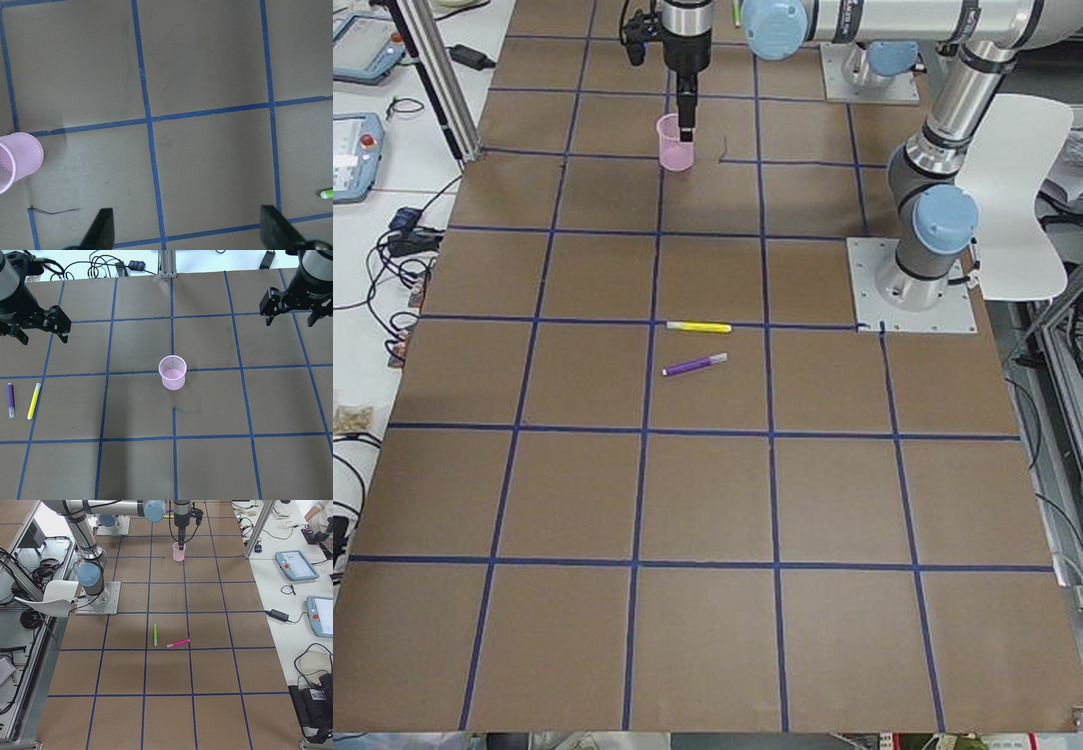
- The cup at 16,160 - right of the hand or not? Yes or no?
- No
- How far in the gripper's pointing direction does the cup at 16,160 lie beyond the fingertips?
- Around 20 centimetres
